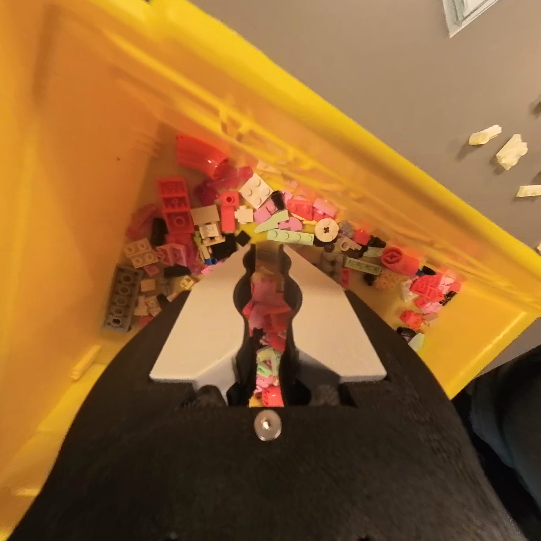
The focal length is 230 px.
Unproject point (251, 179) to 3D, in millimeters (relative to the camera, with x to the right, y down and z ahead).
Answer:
(-11, -55, 139)

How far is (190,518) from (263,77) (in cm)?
8.0

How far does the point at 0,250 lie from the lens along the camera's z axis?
68 millimetres

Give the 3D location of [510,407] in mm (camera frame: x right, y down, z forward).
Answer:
(328, 187, 310)

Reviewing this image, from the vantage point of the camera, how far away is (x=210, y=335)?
0.248ft

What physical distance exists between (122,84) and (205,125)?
3.0 centimetres

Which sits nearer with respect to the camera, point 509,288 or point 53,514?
point 53,514

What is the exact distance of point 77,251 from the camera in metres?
0.104

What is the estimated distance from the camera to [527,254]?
0.069m

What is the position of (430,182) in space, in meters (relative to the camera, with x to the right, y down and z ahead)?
(0.039, -0.022, 0.056)

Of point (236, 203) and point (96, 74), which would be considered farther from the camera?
point (236, 203)

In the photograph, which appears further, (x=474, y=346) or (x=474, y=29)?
(x=474, y=346)

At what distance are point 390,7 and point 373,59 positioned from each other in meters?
0.022

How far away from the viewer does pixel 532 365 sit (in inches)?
12.07

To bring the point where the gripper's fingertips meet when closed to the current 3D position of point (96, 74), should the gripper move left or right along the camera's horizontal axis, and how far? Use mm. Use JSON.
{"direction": "left", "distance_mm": 54}

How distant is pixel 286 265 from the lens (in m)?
0.125

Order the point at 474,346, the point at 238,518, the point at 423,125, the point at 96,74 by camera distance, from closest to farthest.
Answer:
the point at 238,518 → the point at 96,74 → the point at 423,125 → the point at 474,346

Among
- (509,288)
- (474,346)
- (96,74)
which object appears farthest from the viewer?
(474,346)

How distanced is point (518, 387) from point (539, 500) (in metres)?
0.121

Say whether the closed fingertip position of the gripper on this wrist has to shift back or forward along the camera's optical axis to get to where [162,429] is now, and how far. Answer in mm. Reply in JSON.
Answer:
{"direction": "back", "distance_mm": 103}

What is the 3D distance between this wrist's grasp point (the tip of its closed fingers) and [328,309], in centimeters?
7.6

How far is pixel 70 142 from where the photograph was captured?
75 mm

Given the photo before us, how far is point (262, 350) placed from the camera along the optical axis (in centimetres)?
18.7

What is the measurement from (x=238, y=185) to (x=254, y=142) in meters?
0.059

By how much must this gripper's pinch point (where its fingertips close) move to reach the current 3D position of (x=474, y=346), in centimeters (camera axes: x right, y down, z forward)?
(16.1, 7.5, 2.7)

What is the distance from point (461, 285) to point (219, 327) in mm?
219

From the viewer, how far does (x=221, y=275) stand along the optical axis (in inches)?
4.14
